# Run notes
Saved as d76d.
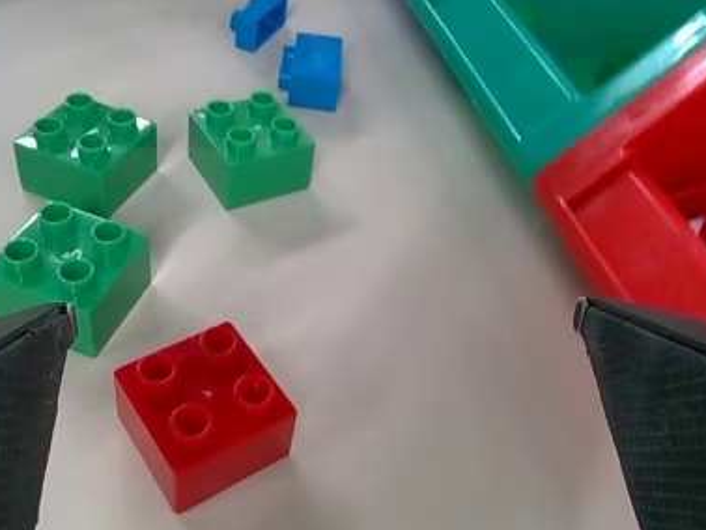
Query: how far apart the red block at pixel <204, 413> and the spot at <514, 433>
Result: 82 mm
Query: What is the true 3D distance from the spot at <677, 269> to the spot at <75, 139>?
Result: 179 mm
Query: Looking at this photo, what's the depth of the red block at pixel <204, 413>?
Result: 163 mm
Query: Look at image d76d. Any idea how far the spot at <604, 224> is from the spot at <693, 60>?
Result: 51 mm
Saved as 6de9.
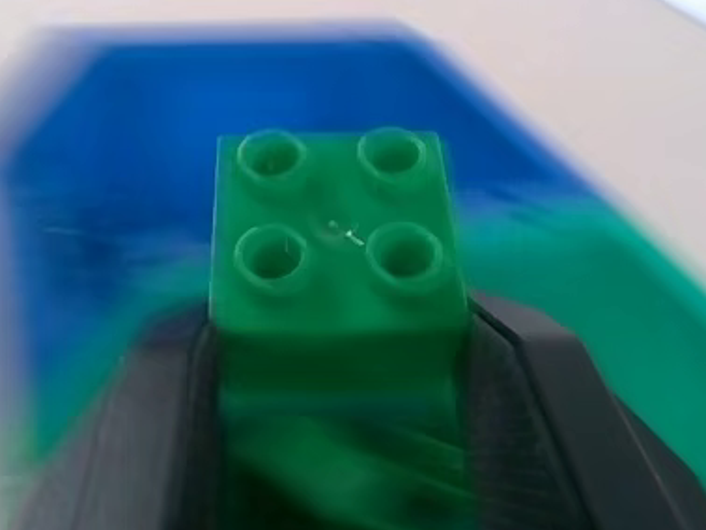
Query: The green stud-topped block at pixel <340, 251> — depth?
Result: 90 mm
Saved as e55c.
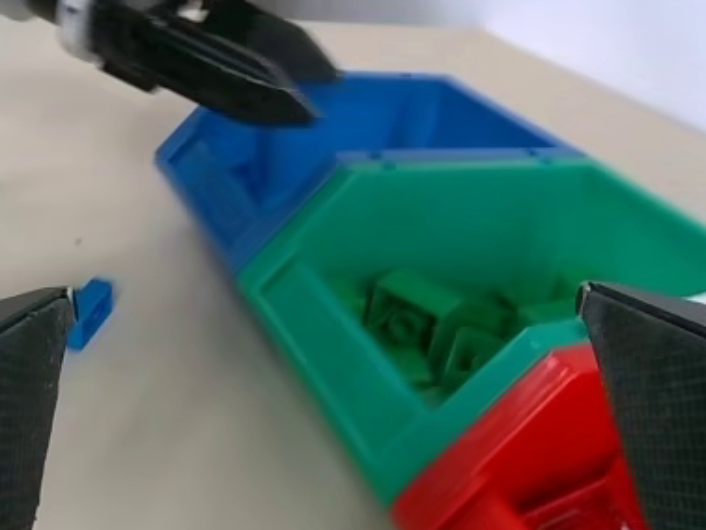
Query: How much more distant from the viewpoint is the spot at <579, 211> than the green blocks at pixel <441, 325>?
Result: 58 mm
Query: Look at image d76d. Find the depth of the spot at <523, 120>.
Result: 244 mm
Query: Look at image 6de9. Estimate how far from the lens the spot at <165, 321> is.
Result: 82 mm
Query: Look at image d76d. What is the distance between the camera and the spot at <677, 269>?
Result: 195 mm
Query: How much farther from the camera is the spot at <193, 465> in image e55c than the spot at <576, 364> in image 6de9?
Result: 173 mm
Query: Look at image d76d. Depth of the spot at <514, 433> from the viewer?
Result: 195 mm
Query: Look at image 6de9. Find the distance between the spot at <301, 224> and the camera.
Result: 92 mm
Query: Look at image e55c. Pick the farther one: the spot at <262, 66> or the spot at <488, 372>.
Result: The spot at <262, 66>
